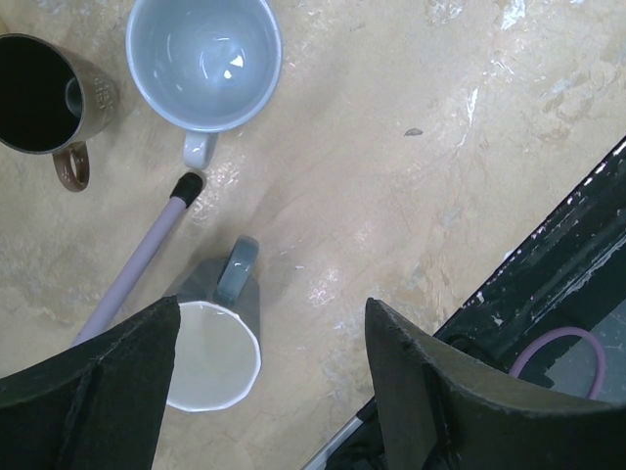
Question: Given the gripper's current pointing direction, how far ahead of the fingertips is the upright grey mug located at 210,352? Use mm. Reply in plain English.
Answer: Measured along the approach axis, the fingertips are short of the upright grey mug located at 210,352 by 49 mm.

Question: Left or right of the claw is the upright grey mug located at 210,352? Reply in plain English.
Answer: Relative to my fingers, the upright grey mug located at 210,352 is on my left.

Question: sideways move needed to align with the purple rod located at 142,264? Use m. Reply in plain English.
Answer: In the left-right direction, the purple rod located at 142,264 is displaced from the claw by 0.099 m to the left.

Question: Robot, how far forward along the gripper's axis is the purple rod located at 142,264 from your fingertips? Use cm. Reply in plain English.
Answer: Looking down the gripper's axis, the fingertips are behind the purple rod located at 142,264 by 10.4 cm.

